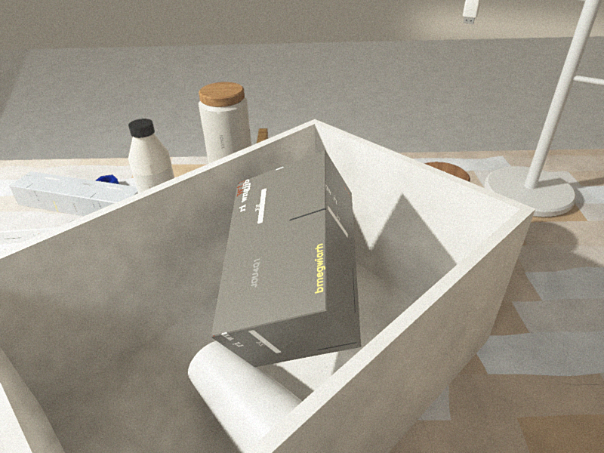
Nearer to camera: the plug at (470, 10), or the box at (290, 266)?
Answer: The box
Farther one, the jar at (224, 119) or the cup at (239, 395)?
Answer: The jar
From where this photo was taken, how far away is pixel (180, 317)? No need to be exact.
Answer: 0.49 meters
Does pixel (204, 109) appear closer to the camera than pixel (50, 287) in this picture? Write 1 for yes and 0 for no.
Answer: 0
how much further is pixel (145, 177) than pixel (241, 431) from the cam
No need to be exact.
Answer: 0.24 meters
